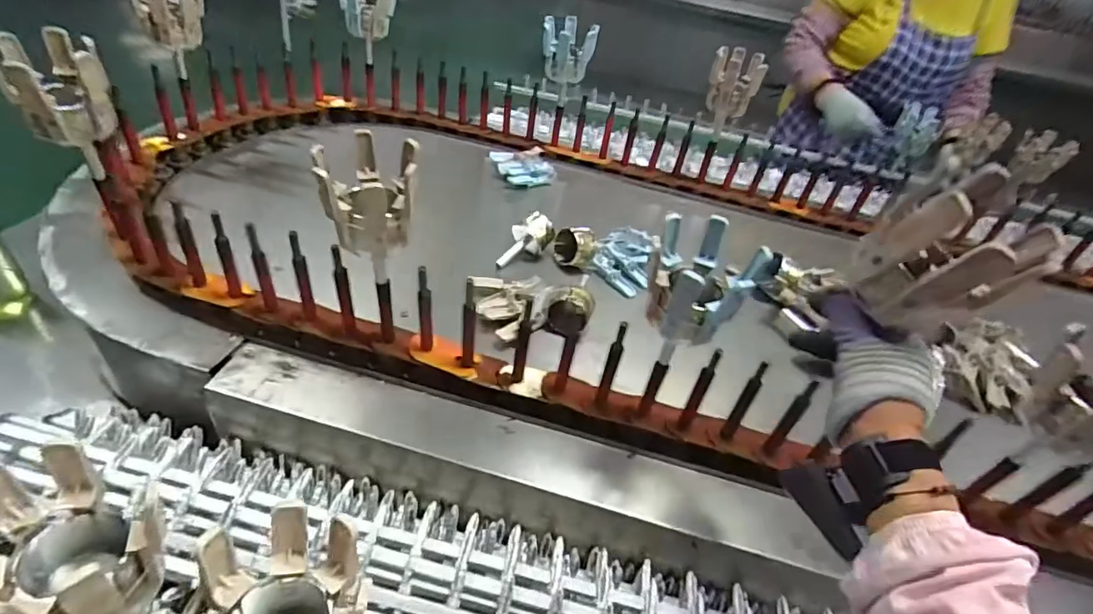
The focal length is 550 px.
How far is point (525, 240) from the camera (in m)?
0.842
